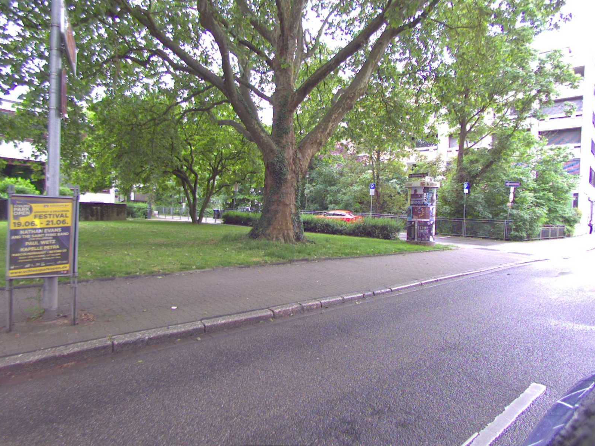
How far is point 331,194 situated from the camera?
34373 millimetres

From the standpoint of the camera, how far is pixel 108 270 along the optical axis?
274 inches

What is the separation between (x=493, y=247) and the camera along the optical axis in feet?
60.9

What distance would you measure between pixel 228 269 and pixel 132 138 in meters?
11.2

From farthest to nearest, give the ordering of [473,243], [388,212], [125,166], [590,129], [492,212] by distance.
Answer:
[590,129] > [388,212] > [492,212] > [473,243] > [125,166]

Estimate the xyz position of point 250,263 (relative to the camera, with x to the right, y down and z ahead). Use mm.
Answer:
(-1166, 957, 9071)

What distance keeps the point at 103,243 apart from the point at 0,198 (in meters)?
14.9

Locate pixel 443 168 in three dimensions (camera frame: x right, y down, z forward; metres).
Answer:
(13.69, -4.93, 35.76)

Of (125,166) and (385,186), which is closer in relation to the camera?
(125,166)

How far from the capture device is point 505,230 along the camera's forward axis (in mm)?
23685

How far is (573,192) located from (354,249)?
32244 mm

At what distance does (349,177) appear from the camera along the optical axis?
3708 centimetres

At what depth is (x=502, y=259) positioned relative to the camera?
13516 millimetres

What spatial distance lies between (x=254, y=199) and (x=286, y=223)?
1669mm

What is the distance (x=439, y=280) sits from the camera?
928 cm

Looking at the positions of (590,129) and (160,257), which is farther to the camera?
(590,129)

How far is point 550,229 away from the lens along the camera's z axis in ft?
87.2

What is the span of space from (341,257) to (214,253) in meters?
3.90

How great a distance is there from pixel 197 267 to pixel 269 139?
16.9 feet

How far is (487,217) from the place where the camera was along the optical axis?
81.0 ft

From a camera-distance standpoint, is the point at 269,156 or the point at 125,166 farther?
the point at 125,166

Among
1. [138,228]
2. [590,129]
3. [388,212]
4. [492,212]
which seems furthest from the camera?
[590,129]

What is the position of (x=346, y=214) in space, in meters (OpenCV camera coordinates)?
(3.70, -0.62, 28.84)
